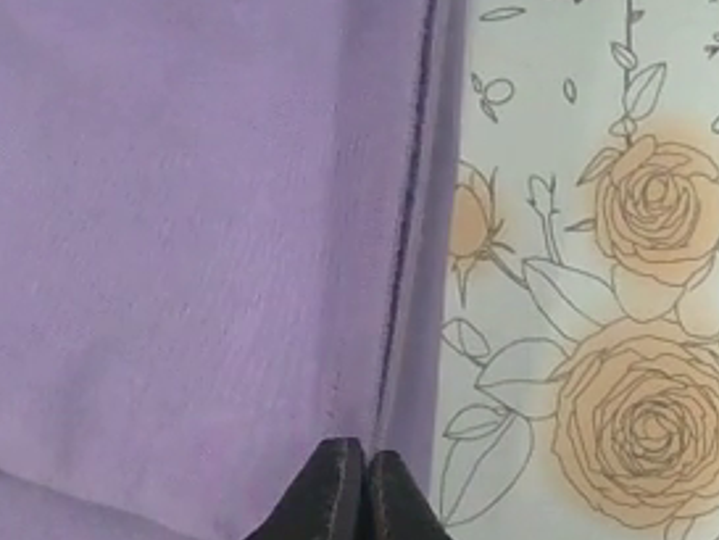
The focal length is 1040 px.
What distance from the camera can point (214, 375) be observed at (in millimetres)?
165

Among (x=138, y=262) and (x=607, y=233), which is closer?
(x=138, y=262)

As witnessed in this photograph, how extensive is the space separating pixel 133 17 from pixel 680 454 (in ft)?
0.41

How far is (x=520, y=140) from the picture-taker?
197 millimetres

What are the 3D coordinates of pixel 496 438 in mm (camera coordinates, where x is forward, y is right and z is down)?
(195, 26, 32)

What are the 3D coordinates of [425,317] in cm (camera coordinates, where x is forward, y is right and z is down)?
(18.5, 1.2, 0.9)

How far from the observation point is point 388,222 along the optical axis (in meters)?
0.17

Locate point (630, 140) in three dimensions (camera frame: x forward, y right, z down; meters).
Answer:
(0.197, 0.051, -0.024)

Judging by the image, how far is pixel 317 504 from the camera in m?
0.12

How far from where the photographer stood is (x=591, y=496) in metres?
0.20

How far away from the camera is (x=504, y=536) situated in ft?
0.64

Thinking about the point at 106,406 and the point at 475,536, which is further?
the point at 475,536

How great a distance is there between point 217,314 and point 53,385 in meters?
0.03

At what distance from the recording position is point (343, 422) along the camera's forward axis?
0.17 m

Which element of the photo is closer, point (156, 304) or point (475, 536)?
point (156, 304)

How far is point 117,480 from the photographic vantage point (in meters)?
0.17

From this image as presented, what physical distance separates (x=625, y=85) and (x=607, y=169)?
0.64 inches

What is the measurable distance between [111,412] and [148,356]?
0.035 feet

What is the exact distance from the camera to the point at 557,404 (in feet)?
0.64
